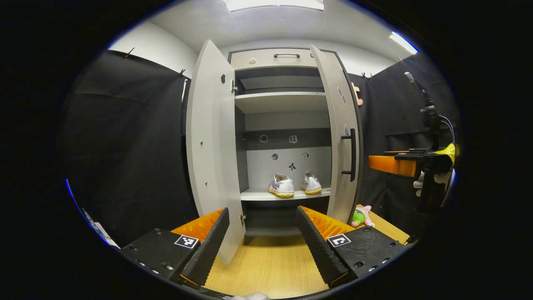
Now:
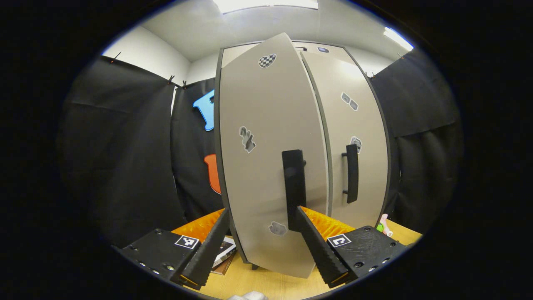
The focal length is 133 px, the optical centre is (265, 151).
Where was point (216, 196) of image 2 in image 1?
hidden
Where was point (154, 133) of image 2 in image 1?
[166, 121]
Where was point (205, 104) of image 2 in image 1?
hidden
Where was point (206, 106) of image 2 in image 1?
hidden
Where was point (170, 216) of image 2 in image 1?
[176, 195]
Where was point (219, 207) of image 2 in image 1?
hidden
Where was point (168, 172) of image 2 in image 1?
[177, 155]
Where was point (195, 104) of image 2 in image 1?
hidden
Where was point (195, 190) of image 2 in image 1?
hidden
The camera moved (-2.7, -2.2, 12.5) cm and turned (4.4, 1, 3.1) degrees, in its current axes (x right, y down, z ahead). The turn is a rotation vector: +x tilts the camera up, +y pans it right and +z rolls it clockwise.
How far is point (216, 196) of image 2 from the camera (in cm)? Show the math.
In image 1: hidden, so can't triangulate
Estimated depth ≈ 82.6 cm
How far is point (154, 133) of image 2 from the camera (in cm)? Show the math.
In image 1: (166, 121)
Lens distortion: too large to triangulate
Estimated depth ≈ 65.1 cm
